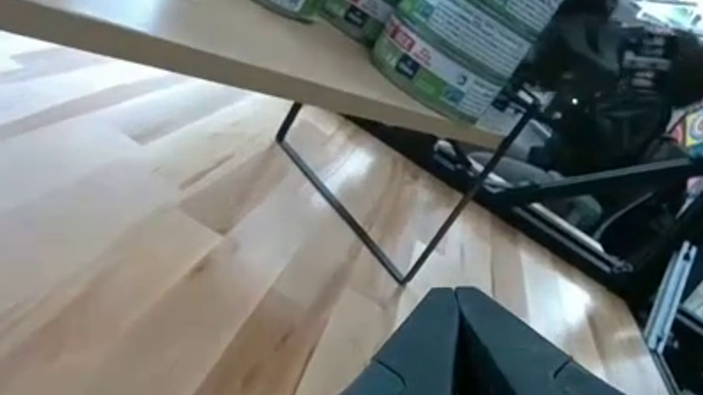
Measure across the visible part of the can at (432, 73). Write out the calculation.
True size ≈ 7.9 cm
Opposite edges: (378, 39), (488, 109)
Apparent size = sqrt((488 - 378)^2 + (109 - 39)^2) = 130 px
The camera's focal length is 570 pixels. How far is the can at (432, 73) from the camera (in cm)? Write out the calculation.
Distance = focal length * true size / apparent size = 570 * 7.9 / 130 = 34.6 cm
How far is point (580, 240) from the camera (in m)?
0.834
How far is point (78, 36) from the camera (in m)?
0.175
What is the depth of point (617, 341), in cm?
63.9
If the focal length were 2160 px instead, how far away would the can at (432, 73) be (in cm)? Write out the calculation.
Distance = focal length * true size / apparent size = 2160 * 7.9 / 130 = 131.3 cm
